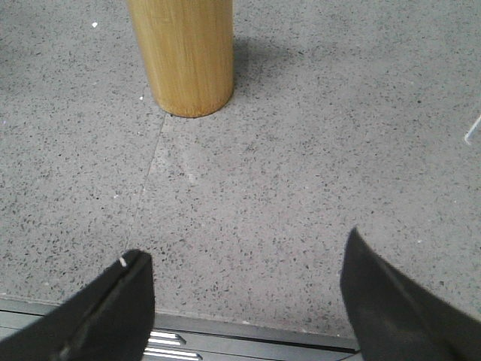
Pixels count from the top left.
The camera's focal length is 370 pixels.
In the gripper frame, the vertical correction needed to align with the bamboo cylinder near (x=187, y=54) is 6 cm up.
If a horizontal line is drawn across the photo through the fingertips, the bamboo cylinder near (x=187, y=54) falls above it.
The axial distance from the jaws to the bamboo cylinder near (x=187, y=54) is 20 cm.
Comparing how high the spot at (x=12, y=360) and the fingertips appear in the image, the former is lower.
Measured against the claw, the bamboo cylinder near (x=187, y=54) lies left.
